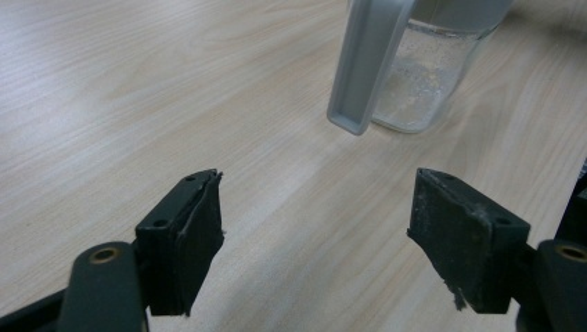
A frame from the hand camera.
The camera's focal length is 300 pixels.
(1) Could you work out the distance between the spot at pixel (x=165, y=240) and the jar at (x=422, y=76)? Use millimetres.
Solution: 144 millimetres.
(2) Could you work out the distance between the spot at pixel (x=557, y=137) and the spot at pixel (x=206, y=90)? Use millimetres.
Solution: 233 millimetres.
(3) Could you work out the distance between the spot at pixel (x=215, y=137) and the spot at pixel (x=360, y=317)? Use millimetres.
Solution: 120 millimetres.
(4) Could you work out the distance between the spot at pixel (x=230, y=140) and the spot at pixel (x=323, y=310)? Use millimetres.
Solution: 103 millimetres.
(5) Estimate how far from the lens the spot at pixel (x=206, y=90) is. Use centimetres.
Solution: 20.1 centimetres.
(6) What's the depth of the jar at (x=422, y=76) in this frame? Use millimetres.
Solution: 154 millimetres.
